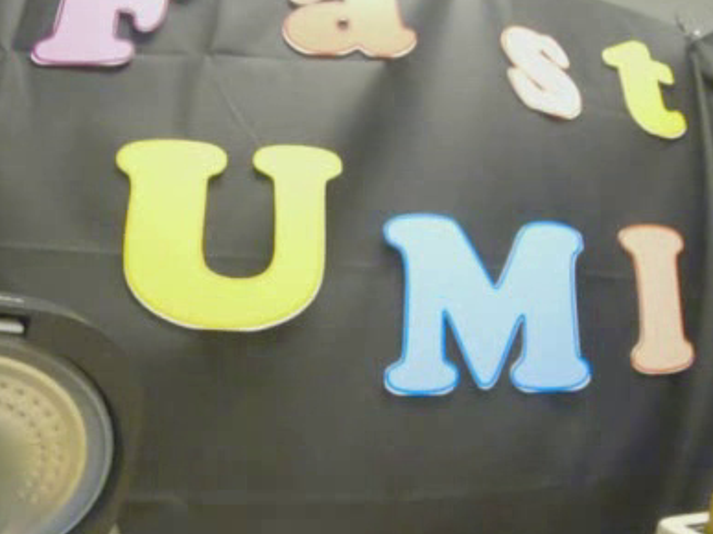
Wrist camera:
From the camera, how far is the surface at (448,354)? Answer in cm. ~94.1cm
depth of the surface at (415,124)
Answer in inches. ~41.0in
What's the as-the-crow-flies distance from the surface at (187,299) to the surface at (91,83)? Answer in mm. ~484mm
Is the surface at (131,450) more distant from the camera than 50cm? no
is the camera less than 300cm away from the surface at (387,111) yes
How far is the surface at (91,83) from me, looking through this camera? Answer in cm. ~92.1cm
